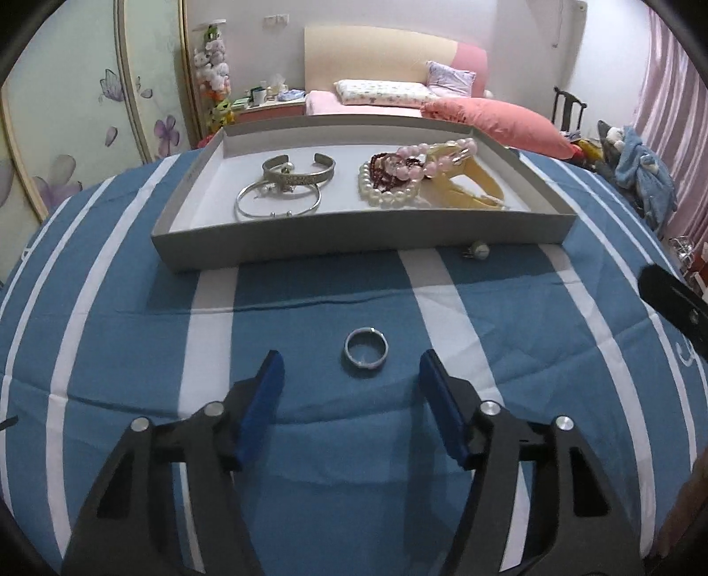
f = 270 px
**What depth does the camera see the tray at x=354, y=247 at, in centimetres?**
The camera is 16.6 cm from the tray at x=354, y=247.

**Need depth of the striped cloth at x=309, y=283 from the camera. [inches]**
I'd estimate 6.1 in.

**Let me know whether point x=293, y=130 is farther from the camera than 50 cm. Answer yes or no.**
no

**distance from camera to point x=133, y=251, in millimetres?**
170 mm or so.

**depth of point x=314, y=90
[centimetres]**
The depth is 159.8 cm.

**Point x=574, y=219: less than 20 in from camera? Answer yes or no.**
yes

